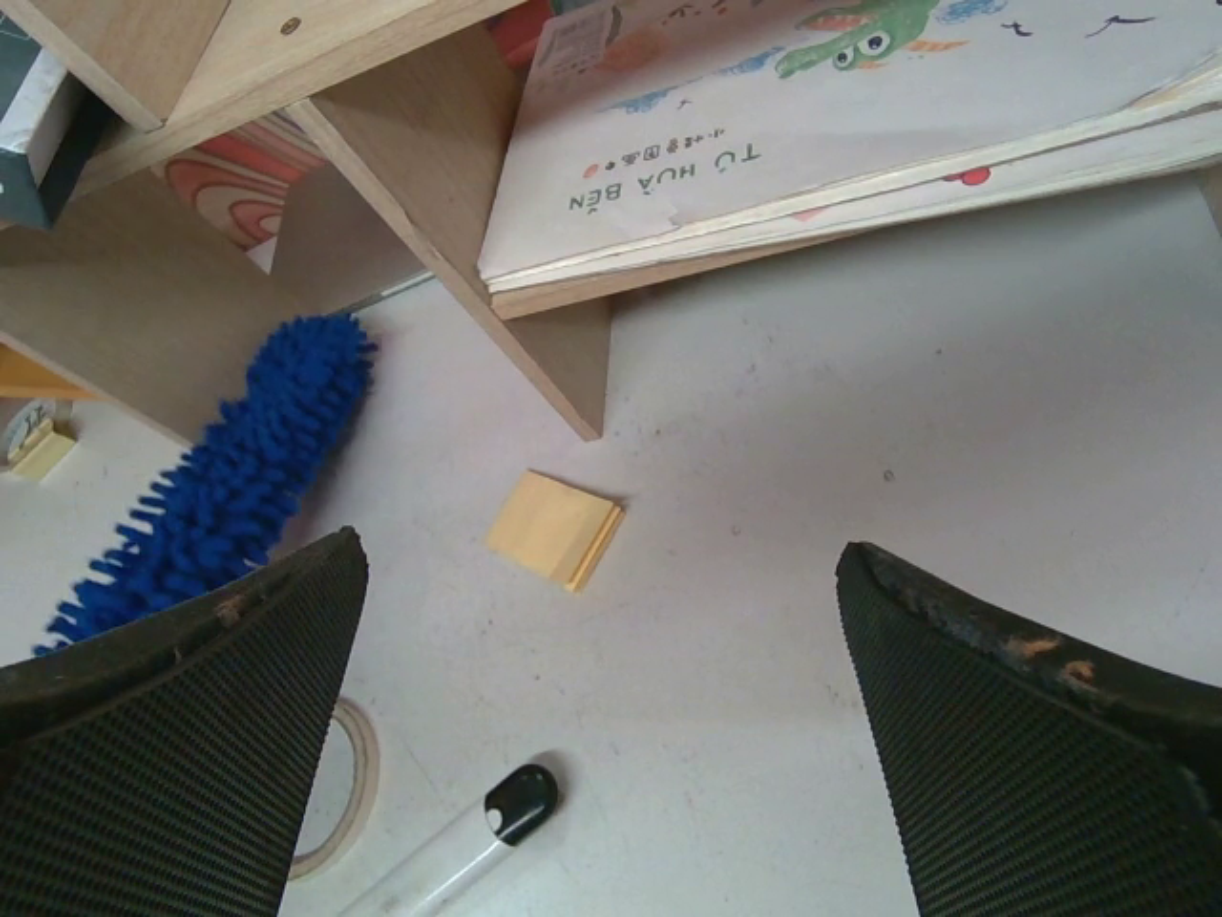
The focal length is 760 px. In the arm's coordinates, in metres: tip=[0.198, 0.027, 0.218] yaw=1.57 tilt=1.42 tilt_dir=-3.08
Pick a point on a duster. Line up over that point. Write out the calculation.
Duster: at (230, 478)
Spot straight below the gripper: (811, 746)
Error right in the image ≈ -0.310 m
Error up in the image ≈ 0.160 m
Image right, in the arm's axes = (cos(yaw), sin(yaw)) = (cos(1.57), sin(1.57)) = (0.001, 1.000)
Image up, in the arm's axes = (-sin(yaw), cos(yaw)) = (-1.000, 0.001)
Move = error right * image right + error up * image up = -0.310 * (0.001, 1.000) + 0.160 * (-1.000, 0.001) = (-0.160, -0.310) m
Goal = tip + move = (0.198, 0.027) + (-0.160, -0.310) = (0.038, -0.283) m
Distance to move = sqrt((-0.160)^2 + (-0.310)^2) = 0.349 m
Already lined up (within 0.02 m)? 0.349 >= 0.02, so no
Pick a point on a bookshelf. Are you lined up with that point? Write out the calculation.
Bookshelf: at (478, 191)
Spot straight below the gripper: (811, 746)
Error right in the image ≈ -0.095 m
Error up in the image ≈ 0.225 m
Image right, in the arm's axes = (cos(yaw), sin(yaw)) = (cos(1.57), sin(1.57)) = (0.001, 1.000)
Image up, in the arm's axes = (-sin(yaw), cos(yaw)) = (-1.000, 0.001)
Move = error right * image right + error up * image up = -0.095 * (0.001, 1.000) + 0.225 * (-1.000, 0.001) = (-0.225, -0.095) m
Goal = tip + move = (0.198, 0.027) + (-0.225, -0.095) = (-0.027, -0.068) m
Distance to move = sqrt((-0.225)^2 + (-0.095)^2) = 0.244 m
Lined up (within 0.02 m)? 0.244 >= 0.02, so no
